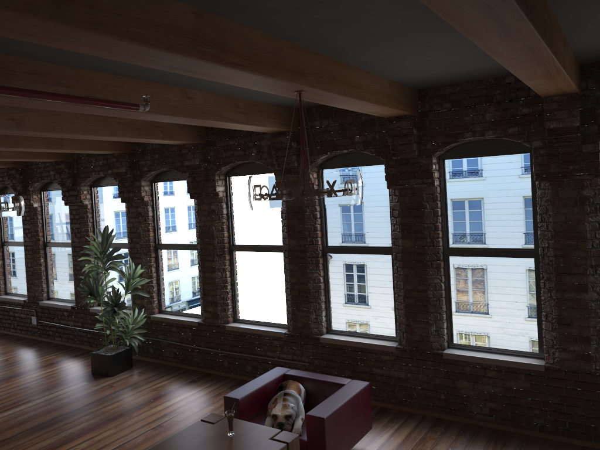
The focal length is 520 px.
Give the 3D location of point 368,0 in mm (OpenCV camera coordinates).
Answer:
(351, -1031, 2665)

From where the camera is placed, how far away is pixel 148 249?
7.78 meters

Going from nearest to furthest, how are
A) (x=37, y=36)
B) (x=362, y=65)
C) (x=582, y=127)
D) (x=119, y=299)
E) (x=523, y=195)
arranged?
1. (x=37, y=36)
2. (x=362, y=65)
3. (x=582, y=127)
4. (x=523, y=195)
5. (x=119, y=299)

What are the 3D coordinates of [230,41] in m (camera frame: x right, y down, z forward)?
(-0.38, -0.88, 2.85)

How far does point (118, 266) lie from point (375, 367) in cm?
372

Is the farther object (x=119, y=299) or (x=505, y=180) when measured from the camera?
(x=119, y=299)

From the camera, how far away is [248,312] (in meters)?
6.93

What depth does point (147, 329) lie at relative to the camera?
306 inches

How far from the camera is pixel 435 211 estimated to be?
5.37 meters

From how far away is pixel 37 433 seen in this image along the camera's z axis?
18.1 feet

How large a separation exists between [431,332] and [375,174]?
5.92 feet

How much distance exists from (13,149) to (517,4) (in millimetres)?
6119

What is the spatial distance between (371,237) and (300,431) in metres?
2.32

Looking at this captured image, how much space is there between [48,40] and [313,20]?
1408 mm

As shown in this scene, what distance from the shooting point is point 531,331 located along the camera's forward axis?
5.03 metres

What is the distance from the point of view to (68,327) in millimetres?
8885

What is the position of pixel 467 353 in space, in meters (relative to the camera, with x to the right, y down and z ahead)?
(1.70, 1.54, 5.27)

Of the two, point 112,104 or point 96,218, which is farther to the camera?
point 96,218

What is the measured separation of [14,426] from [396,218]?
479cm

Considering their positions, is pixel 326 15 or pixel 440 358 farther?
pixel 440 358

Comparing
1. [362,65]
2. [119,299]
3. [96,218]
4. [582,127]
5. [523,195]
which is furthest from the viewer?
[96,218]

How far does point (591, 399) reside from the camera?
462cm

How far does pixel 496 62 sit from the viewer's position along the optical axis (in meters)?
4.26
